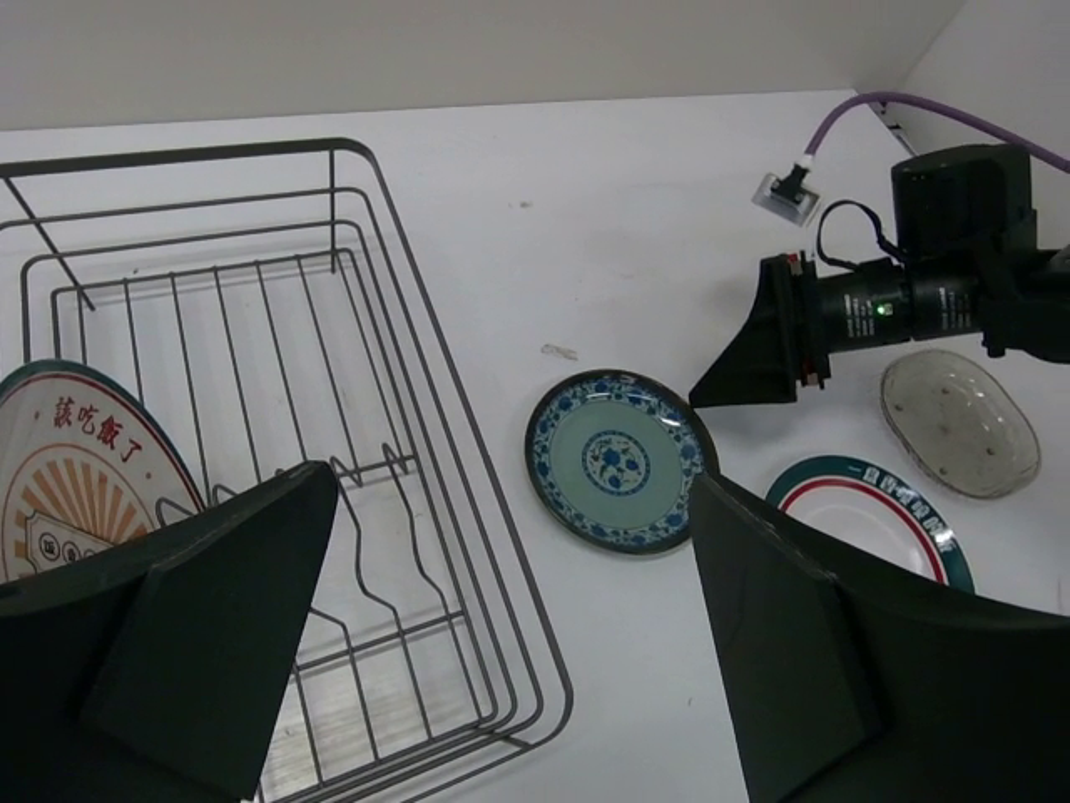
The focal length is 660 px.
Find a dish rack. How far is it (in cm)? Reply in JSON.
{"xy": [236, 280], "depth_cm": 51.3}
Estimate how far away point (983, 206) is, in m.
0.372
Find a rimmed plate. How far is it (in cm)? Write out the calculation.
Pixel: (853, 501)
Endpoints: (787, 469), (962, 551)
Size in pixels = √((962 - 787)² + (551 - 469)²) = 193 px
Real size ≈ 15.0 cm
Distance = focal length · real size / size in pixels = 660 · 15.0 / 193 = 51.3 cm
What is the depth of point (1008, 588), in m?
0.520
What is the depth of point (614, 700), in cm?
41.8
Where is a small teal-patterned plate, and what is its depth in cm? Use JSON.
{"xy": [619, 447], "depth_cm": 50.7}
